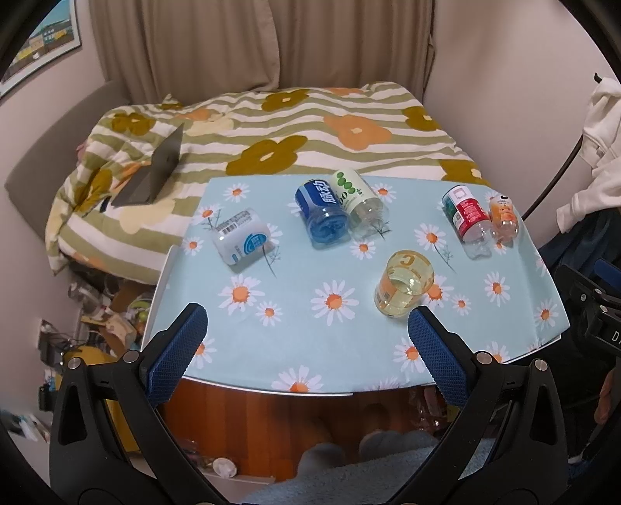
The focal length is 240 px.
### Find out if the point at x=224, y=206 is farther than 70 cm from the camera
no

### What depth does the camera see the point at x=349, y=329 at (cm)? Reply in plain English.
Maybe 29.4 cm.

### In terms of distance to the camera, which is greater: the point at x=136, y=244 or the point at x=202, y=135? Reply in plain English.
The point at x=202, y=135, by depth.

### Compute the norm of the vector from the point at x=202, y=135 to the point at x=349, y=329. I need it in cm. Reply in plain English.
Straight line: 101.7 cm.

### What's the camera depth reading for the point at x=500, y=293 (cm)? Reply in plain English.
Depth: 30.4 cm.

